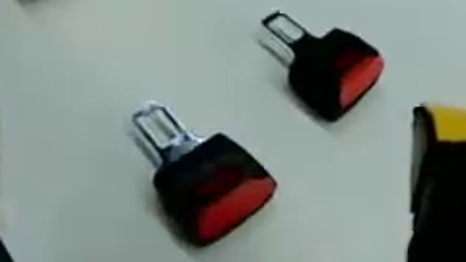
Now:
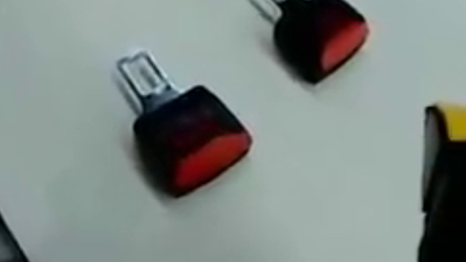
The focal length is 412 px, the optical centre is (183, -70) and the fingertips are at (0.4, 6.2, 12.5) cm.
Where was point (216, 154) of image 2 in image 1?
[240, 201]
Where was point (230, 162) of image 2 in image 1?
[254, 208]
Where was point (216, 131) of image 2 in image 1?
[239, 177]
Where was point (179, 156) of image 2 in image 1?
[202, 206]
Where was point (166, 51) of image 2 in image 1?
[181, 101]
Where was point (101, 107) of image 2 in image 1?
[120, 161]
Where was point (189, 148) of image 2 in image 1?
[212, 197]
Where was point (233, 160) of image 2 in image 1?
[258, 206]
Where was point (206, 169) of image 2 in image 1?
[231, 217]
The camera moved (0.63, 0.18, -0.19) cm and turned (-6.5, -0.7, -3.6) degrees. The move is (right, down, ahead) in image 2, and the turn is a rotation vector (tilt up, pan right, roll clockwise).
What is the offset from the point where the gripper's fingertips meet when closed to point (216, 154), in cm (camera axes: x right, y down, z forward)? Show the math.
Match in image 1: (240, 201)
Lens distortion: too large to triangulate
Depth by eye ≈ 18.1 cm
Right of the camera ≈ 1.6 cm
Down from the camera ≈ 11.1 cm
Offset = (right, down, depth) - fingertips = (1.6, 11.1, 18.1) - (0.4, 6.2, 12.5) = (1.2, 4.9, 5.6) cm
Is that point where the fingertips would close? no
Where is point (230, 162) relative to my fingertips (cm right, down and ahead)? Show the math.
Match in image 1: (254, 208)
Lens distortion: too large to triangulate
Depth by eye ≈ 18.6 cm
Right of the camera ≈ 2.4 cm
Down from the camera ≈ 11.9 cm
Offset = (right, down, depth) - fingertips = (2.4, 11.9, 18.6) - (0.4, 6.2, 12.5) = (2.0, 5.7, 6.1) cm
Is that point where the fingertips would close? no
